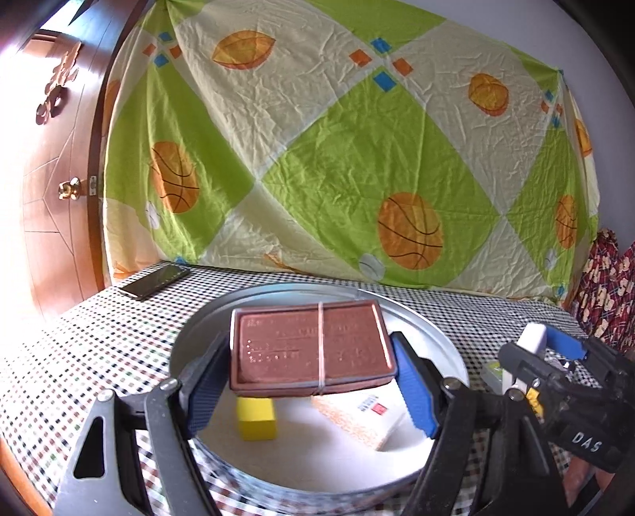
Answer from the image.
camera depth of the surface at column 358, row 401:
7 inches.
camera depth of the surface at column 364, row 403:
7 inches.
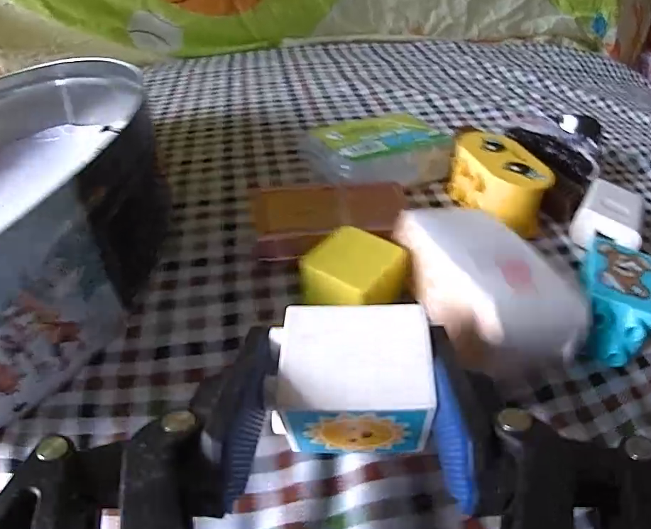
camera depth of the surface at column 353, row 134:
9 inches.
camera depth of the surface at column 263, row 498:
5 inches.
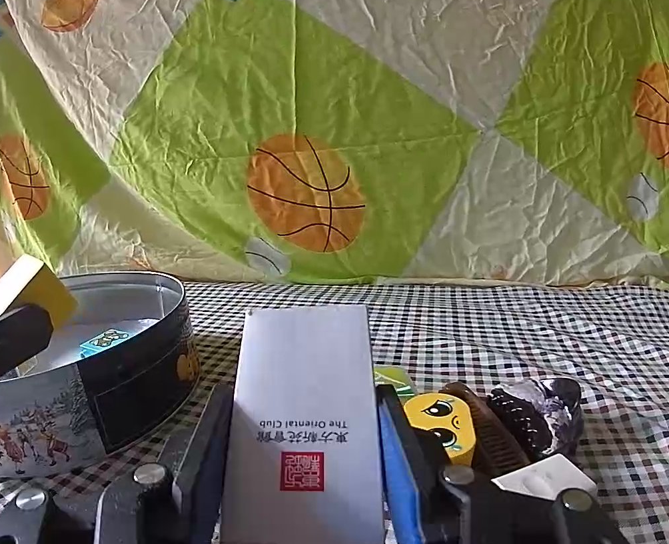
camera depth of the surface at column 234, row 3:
18 inches.
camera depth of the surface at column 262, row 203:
21 inches.
